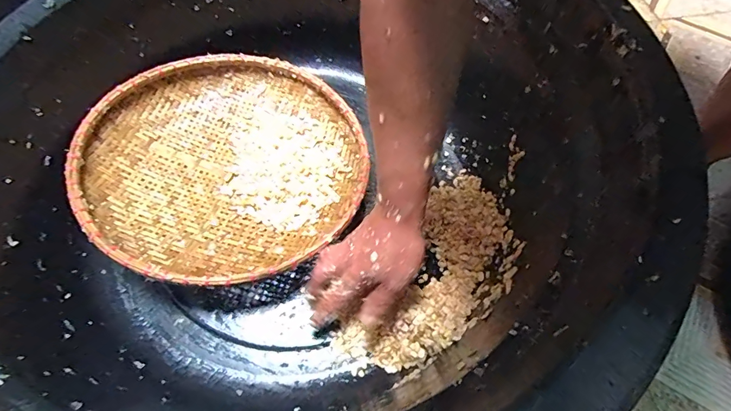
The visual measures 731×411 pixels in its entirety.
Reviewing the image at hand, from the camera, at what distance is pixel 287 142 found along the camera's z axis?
56.6cm

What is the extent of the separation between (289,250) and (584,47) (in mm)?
396

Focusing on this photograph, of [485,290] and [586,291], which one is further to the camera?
[485,290]

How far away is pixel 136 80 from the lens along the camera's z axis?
1.729 ft

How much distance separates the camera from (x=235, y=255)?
18.85 inches

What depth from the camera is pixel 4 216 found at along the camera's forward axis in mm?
372

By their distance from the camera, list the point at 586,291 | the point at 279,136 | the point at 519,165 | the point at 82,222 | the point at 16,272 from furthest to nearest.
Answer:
the point at 279,136 > the point at 519,165 > the point at 82,222 > the point at 16,272 > the point at 586,291

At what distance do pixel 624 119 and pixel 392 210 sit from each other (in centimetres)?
21.9

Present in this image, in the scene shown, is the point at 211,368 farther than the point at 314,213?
No

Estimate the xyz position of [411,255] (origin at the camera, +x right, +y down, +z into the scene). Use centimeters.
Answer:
(4.4, 4.8, 37.2)

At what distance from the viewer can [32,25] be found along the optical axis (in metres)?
0.40

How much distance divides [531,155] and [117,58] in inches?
21.06

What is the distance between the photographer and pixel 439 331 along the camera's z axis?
0.42m

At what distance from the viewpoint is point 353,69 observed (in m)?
0.66

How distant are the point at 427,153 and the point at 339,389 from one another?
0.904ft

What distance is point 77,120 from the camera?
47.9cm

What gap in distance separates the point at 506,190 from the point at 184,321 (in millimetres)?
431

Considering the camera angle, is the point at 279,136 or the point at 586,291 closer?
the point at 586,291

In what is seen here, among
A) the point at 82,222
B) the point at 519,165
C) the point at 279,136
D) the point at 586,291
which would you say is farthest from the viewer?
the point at 279,136

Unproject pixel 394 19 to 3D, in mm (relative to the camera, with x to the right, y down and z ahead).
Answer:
(22, -139, 288)

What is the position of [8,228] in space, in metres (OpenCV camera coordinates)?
(-0.344, 0.022, 0.372)

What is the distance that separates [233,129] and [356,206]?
0.810 feet

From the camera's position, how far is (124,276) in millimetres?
478
